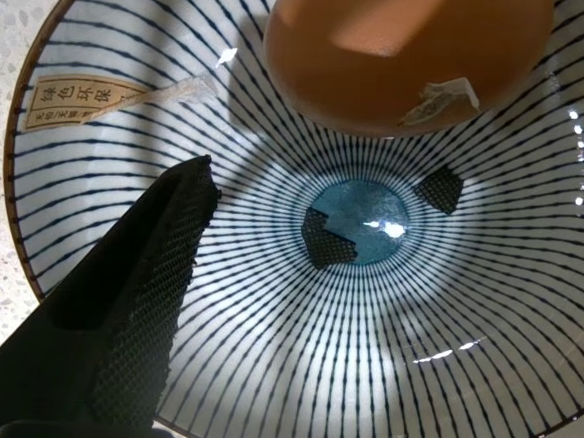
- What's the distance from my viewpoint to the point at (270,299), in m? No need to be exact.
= 0.18
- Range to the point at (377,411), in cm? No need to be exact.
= 20
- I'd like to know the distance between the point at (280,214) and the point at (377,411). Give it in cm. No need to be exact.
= 9
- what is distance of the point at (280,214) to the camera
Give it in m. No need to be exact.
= 0.17
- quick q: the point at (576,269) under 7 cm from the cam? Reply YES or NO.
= NO
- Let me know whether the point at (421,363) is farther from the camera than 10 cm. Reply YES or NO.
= YES
